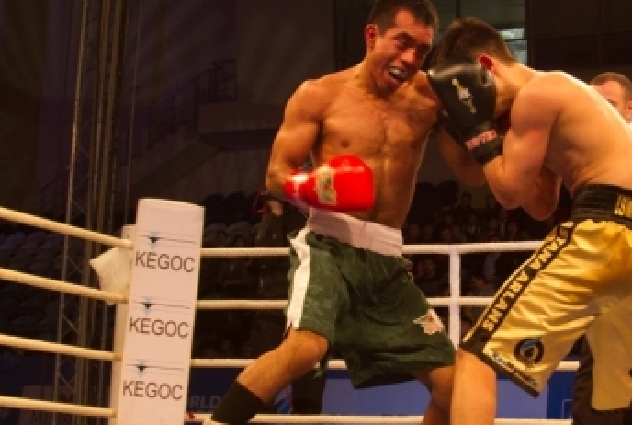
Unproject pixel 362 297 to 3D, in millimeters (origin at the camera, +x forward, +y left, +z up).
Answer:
(3007, -106, -191)

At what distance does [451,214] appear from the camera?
35.2 feet

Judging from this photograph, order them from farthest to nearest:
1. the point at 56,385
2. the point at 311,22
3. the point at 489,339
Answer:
the point at 311,22, the point at 56,385, the point at 489,339

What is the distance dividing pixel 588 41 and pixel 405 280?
10.8 m

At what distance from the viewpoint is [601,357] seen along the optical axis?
2.73 metres

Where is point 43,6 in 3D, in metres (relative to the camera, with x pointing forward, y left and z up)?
(15.42, 3.11, 2.35)

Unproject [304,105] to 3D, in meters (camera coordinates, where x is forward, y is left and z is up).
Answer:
(3.02, 0.03, 0.24)

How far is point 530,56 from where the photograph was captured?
13760mm

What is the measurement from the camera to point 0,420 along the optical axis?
30.7 ft

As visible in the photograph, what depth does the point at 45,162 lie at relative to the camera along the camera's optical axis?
49.3ft

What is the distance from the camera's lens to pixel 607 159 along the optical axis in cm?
267

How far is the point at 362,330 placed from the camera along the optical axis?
119 inches

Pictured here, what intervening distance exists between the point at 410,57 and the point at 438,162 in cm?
1108

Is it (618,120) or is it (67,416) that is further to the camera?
(67,416)

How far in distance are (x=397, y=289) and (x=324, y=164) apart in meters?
0.33

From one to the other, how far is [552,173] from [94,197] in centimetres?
376

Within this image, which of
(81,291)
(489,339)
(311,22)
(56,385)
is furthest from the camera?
(311,22)

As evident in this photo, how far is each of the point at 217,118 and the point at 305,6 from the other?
1.51 m

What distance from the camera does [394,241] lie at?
3035mm

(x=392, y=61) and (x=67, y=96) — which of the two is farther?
(x=67, y=96)

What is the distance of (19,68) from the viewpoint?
1514 cm

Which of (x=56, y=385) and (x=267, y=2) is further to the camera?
(x=267, y=2)

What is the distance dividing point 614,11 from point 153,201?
959cm
